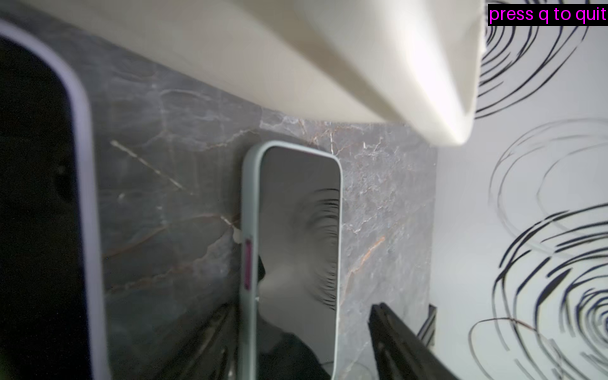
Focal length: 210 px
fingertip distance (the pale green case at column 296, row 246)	3.0 centimeters
